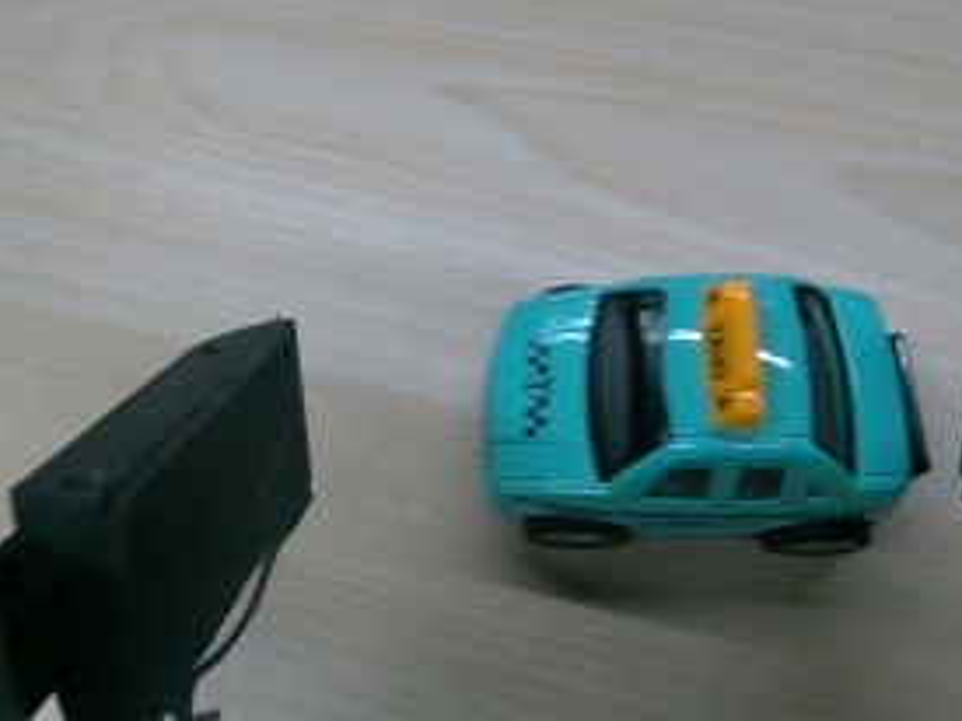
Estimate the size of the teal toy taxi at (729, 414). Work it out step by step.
Actual size ~ 6.3 cm
Endpoints: (484, 414), (918, 414)
Apparent size = 918 - 484 = 434 px
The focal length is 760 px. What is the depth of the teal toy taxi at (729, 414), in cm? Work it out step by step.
Depth = focal length * actual size / apparent size = 760 * 6.3 / 434 = 11.0 cm
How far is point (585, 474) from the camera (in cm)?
10.5
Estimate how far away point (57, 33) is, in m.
0.179
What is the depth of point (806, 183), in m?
0.155
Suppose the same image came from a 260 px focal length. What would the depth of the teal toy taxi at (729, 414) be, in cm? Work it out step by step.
Depth = focal length * actual size / apparent size = 260 * 6.3 / 434 = 3.8 cm
